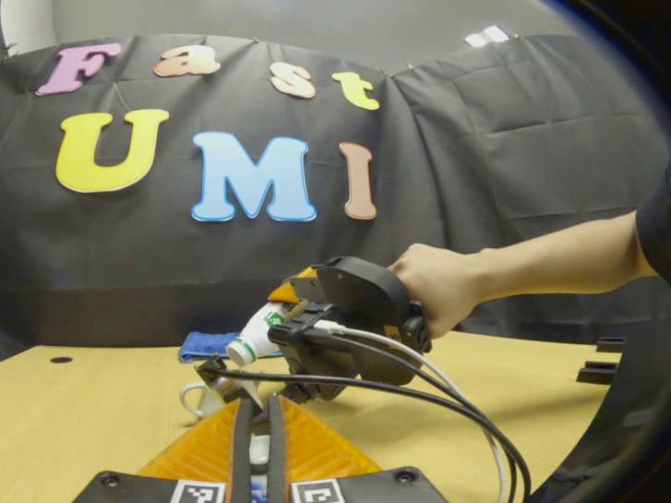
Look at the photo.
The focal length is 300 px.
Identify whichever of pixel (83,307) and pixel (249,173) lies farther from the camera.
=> Pixel (249,173).
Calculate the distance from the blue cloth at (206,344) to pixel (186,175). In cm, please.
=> Around 53 centimetres.
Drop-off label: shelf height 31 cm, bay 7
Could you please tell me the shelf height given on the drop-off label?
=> 31 cm
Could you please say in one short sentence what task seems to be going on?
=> Someone seems to be using a hand-held gripper to tip a white bottle over a cup, as if pouring.
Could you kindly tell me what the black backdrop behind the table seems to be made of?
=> Fabric, by the look of it
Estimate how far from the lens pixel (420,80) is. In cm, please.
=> Around 123 centimetres.
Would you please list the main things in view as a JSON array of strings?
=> ["colourful letters", "black backdrop", "table", "blue cloth", "white bottle", "white cup", "hand-held gripper", "cables", "person's arm", "orange gripper fingers"]
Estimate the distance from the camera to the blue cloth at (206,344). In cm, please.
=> Around 62 centimetres.
